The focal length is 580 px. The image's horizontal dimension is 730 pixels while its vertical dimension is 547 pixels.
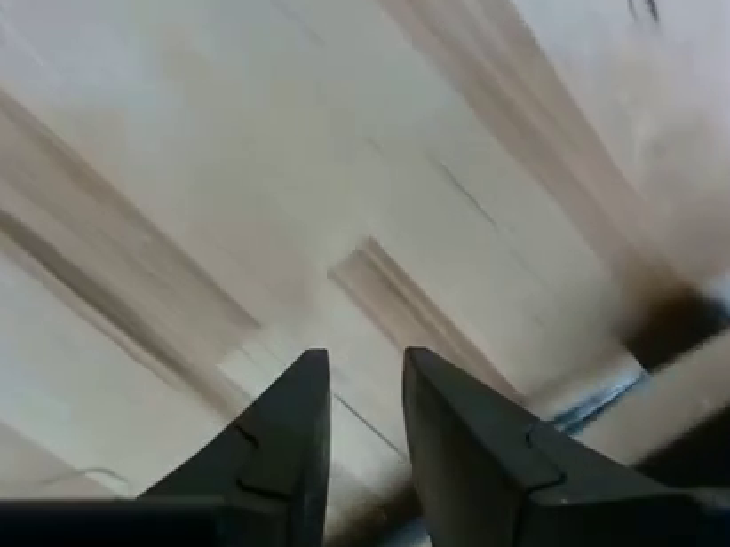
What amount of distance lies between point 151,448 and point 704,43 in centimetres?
13.6

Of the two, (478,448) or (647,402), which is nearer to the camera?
(478,448)

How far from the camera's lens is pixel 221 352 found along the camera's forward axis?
119mm

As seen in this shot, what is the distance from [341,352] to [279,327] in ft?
0.048

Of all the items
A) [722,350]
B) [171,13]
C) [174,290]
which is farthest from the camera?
[722,350]

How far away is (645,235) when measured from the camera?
12.1cm

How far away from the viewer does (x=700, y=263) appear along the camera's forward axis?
0.126 metres

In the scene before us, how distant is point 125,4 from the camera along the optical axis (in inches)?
3.51

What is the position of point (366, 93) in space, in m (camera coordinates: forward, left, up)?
(0.101, 0.000, 0.031)

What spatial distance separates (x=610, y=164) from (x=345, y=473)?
90 mm

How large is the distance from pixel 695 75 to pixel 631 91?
1.2cm

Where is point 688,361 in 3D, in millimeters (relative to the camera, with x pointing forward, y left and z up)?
(138, -75, -21)

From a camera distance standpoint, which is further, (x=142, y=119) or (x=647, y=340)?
(x=647, y=340)

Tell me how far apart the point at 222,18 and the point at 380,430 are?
92mm

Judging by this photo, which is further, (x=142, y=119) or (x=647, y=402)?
(x=647, y=402)

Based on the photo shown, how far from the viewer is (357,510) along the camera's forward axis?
0.145 meters

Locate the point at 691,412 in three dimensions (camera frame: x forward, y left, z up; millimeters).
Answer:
(145, -80, -34)

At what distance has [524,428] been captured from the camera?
7.4 cm

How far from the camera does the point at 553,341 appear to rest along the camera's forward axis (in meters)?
0.130

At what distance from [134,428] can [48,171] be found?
0.193ft

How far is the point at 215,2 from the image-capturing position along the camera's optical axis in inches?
3.59

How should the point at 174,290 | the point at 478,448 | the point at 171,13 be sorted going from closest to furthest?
the point at 478,448, the point at 171,13, the point at 174,290

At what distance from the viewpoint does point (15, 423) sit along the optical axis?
11.9 centimetres
